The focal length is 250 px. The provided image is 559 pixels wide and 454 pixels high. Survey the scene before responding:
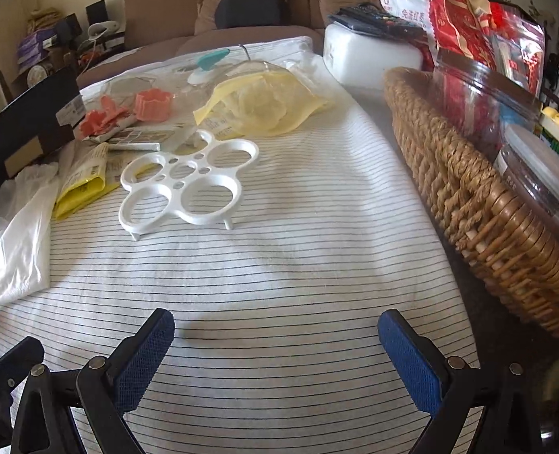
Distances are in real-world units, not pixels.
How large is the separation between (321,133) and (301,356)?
17.9cm

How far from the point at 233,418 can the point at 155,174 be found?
0.555ft

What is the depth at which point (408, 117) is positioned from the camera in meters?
0.11

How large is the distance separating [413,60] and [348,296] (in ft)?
0.94

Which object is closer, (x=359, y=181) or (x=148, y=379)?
(x=148, y=379)

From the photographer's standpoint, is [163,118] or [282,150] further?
[163,118]

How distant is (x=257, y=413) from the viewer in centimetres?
8.0

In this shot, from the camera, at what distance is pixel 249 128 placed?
0.19m

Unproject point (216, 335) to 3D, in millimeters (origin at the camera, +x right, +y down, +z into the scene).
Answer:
(-28, 49, 102)

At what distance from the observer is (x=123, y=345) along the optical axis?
0.07 meters

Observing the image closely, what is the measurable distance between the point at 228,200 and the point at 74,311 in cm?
12.1

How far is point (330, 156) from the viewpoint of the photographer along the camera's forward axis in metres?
0.18

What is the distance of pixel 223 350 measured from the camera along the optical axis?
9.8 cm

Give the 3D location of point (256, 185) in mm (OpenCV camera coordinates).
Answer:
(-15, -28, 164)

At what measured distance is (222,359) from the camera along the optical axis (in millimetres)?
95

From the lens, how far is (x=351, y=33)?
206 millimetres

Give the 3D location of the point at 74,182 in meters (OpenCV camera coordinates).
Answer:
(-0.170, -0.040, 0.152)

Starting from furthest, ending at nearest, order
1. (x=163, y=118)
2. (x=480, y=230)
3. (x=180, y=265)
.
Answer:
(x=163, y=118) → (x=180, y=265) → (x=480, y=230)

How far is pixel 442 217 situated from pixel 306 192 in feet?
0.29

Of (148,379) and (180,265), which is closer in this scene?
(148,379)

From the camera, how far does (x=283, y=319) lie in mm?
107

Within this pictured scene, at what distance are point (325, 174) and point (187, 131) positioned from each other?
4.71 inches

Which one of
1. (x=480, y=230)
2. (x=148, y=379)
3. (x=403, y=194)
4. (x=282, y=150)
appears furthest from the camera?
(x=282, y=150)
